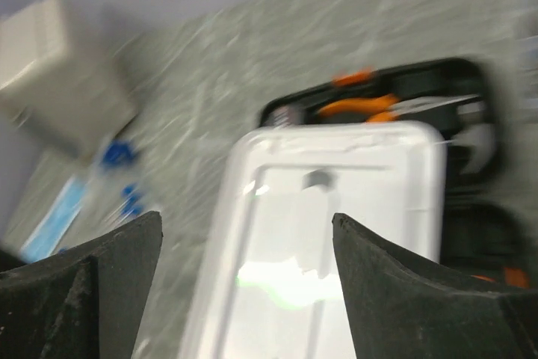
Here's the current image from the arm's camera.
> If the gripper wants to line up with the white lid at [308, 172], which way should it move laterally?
right
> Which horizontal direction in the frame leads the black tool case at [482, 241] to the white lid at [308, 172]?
left
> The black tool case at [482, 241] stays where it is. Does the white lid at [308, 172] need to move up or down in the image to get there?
down
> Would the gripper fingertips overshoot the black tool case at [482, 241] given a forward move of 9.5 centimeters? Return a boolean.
true
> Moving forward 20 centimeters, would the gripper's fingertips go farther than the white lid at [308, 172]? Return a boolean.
true
